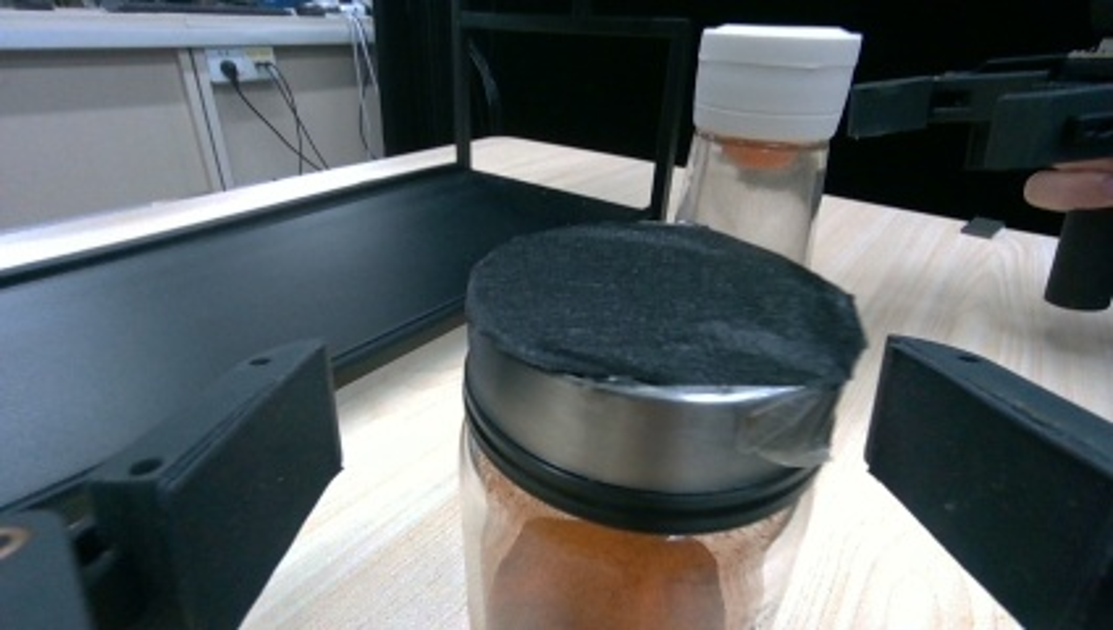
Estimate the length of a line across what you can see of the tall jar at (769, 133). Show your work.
Actual span ≈ 5.4 cm
Edge pixels: (694, 115), (829, 148)
Apparent span = √((829 - 694)² + (148 - 115)²) = 139 px
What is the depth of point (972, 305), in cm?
33.1
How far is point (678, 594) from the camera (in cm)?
7.7
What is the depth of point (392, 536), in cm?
17.2
